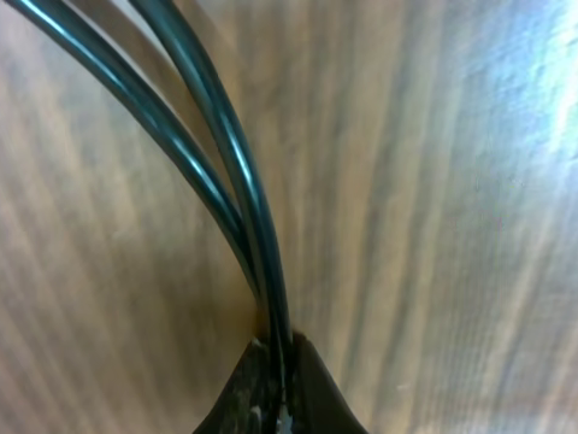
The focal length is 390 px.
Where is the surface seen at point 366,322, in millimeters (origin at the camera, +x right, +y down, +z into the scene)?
(19, 25, 93)

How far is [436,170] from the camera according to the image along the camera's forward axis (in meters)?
0.08

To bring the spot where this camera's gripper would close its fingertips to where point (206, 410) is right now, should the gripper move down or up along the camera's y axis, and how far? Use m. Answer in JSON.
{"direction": "down", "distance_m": 0.019}

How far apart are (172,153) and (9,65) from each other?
0.03m

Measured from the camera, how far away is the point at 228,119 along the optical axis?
7.0 cm

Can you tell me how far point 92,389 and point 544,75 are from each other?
0.419 ft

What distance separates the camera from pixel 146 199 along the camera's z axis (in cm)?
8.1

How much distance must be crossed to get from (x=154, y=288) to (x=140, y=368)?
2.6 cm

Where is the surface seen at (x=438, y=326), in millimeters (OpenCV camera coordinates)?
(36, 26, 93)

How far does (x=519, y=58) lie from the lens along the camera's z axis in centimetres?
6.8

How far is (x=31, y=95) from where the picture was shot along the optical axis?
7.3 cm

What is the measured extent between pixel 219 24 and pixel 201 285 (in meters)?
0.05

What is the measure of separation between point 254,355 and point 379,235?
36 millimetres

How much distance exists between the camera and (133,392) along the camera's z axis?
0.10 meters

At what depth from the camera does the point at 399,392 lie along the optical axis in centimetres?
10.3

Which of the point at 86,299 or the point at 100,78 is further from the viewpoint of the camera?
the point at 86,299

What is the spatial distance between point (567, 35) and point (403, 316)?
6.4cm

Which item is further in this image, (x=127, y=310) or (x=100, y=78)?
(x=127, y=310)

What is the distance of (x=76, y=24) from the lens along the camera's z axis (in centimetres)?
6.6

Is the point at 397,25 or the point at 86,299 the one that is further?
the point at 86,299

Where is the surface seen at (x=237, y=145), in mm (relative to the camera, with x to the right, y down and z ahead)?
(-9, -13, 72)

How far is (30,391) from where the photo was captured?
4.20 inches

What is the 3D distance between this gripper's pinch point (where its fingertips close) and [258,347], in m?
0.01

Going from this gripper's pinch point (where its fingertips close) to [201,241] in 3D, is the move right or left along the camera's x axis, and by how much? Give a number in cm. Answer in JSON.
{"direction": "left", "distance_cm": 1.9}

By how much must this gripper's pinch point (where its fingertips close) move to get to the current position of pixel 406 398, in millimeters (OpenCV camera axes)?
(31, 14, 8)
